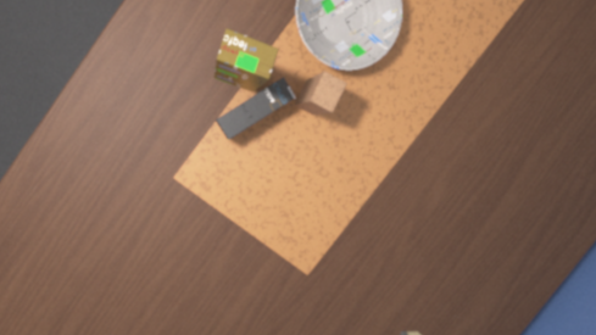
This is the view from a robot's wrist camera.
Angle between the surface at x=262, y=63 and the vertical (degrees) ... 90 deg
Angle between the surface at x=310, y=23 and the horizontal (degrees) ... 44 deg
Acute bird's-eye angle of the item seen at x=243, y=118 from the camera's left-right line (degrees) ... 31 deg
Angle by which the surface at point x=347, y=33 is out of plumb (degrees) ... 89 deg
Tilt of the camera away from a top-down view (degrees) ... 13 deg
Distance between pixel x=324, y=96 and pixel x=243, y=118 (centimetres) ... 9.4 cm
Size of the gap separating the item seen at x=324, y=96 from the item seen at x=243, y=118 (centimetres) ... 0.9 cm
